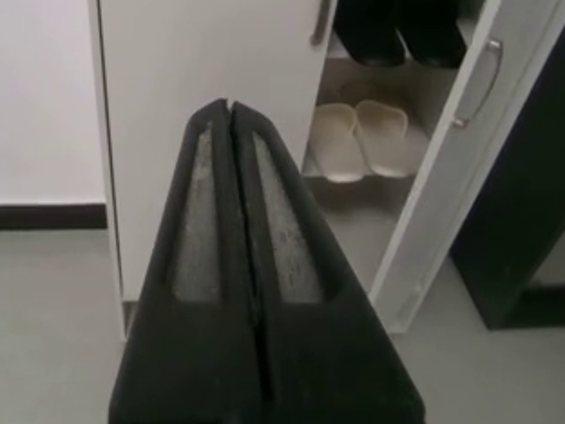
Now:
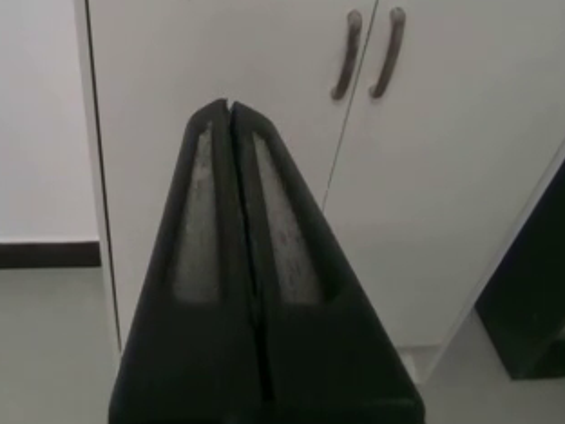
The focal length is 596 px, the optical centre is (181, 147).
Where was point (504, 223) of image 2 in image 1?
[471, 170]
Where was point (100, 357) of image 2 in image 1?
[103, 309]
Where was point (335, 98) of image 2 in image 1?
[314, 44]
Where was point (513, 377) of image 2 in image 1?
[488, 327]
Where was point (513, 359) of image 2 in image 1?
[487, 309]
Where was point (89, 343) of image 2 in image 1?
[93, 296]
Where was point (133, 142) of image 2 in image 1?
[134, 85]
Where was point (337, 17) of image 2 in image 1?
out of view
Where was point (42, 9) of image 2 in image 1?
out of view
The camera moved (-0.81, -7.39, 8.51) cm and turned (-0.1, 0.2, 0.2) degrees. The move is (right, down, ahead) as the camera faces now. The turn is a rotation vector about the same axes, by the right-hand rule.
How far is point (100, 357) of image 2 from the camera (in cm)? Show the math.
In image 1: (103, 309)
Lens distortion: small
With the camera's turn undone = (103, 309) rotated by (0.1, -0.2, -0.2) degrees = (101, 308)
Disparity in y = 308 − 357 = -49 px
Pixels from centre = 308 − 147 = 161 px
Depth = (focal length × move down − pixels from centre × move ahead) ÷ disparity = (596 × (-7.39) − 161 × 8.51) ÷ (-49) = (-4404.44 − 1370.11) ÷ (-49) = -5774.55 ÷ (-49) = 117.8 cm
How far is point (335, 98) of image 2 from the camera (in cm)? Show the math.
In image 1: (314, 44)
Lens distortion: small
With the camera's turn undone = (314, 44) rotated by (0.1, -0.2, -0.2) degrees = (311, 43)
Disparity in y = 43 − 98 = -55 px
Pixels from centre = 43 − 147 = -104 px
Depth = (focal length × move down − pixels from centre × move ahead) ÷ disparity = (596 × (-7.39) − (-104) × 8.51) ÷ (-55) = (-4404.44 − (-885.04)) ÷ (-55) = -3519.4 ÷ (-55) = 64.0 cm
